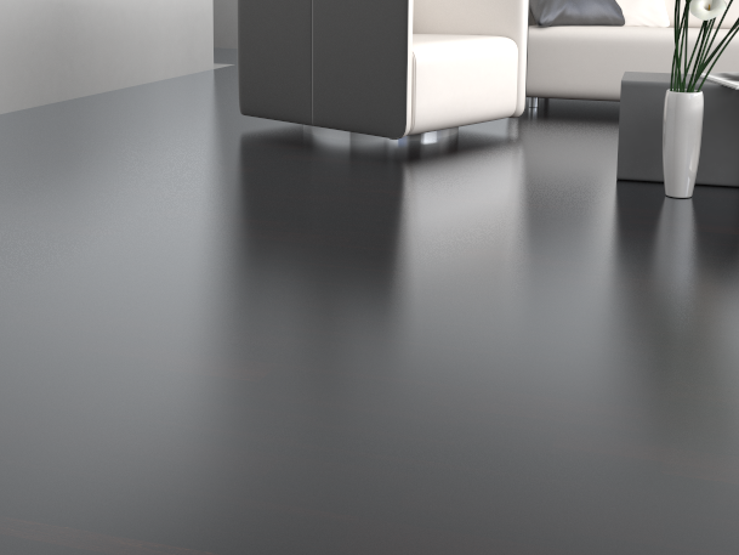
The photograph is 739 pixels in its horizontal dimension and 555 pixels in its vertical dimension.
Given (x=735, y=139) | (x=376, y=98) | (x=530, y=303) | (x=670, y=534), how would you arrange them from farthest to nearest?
(x=376, y=98) → (x=735, y=139) → (x=530, y=303) → (x=670, y=534)

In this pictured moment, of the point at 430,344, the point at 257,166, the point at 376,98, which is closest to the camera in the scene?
the point at 430,344

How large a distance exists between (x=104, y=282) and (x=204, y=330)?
1.27ft

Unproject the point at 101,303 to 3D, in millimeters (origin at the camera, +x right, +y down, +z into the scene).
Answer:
(-525, 46, 2147)

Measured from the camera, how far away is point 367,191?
3.14 metres

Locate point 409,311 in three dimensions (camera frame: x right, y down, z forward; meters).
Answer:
(0.08, 0.06, 2.10)

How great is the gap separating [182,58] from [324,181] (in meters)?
3.04

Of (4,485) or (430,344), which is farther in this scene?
(430,344)

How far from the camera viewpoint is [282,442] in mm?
1560

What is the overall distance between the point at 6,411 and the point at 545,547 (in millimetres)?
839

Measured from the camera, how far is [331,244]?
257 cm

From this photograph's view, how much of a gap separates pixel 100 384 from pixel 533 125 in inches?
117

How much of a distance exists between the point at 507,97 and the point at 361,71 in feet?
2.21

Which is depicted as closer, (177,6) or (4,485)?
(4,485)

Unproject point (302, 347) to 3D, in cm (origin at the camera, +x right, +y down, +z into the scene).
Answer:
(-12, 12, 192)

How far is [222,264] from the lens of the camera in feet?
7.91

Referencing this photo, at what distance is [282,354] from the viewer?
6.19 ft

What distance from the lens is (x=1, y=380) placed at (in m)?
1.77

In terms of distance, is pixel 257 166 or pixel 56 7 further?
pixel 56 7

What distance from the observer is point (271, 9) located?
4007 millimetres

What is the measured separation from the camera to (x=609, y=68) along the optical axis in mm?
4679

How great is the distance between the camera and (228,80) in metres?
5.82

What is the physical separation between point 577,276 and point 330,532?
3.81ft
